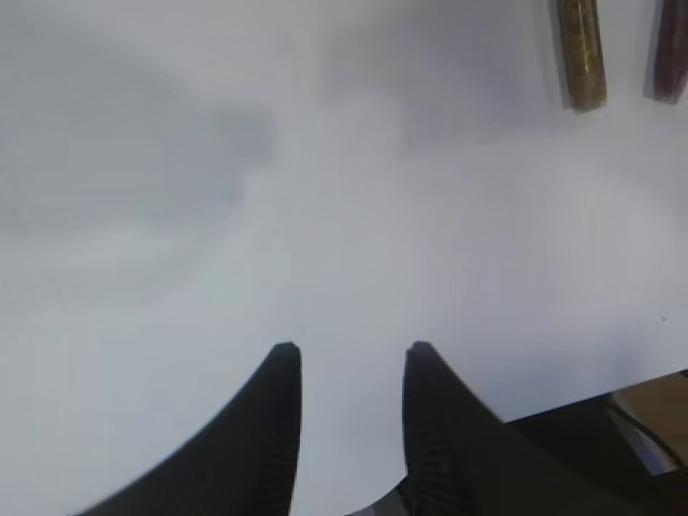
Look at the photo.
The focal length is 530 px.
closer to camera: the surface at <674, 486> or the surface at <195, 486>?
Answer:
the surface at <195, 486>
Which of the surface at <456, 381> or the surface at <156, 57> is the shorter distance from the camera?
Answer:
the surface at <456, 381>
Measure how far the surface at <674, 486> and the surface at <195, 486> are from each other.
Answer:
around 21.5 inches
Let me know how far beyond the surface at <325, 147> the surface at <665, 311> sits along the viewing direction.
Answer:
around 1.9 inches
